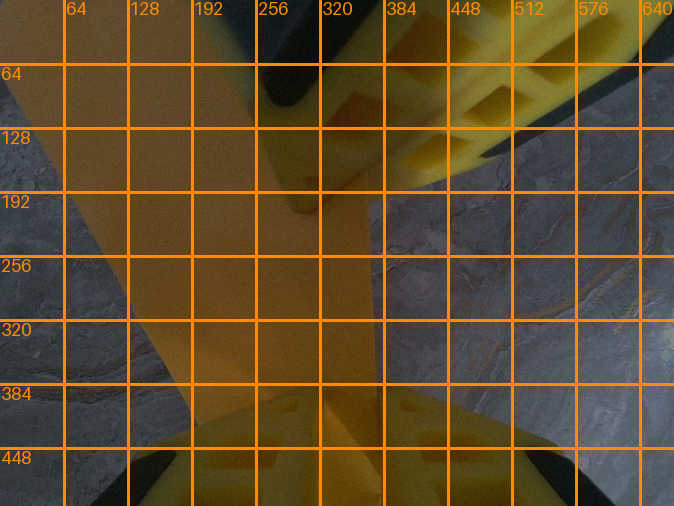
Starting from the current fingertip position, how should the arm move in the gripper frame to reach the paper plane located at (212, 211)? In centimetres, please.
3.6 cm left / 3.5 cm up / 3.5 cm forward

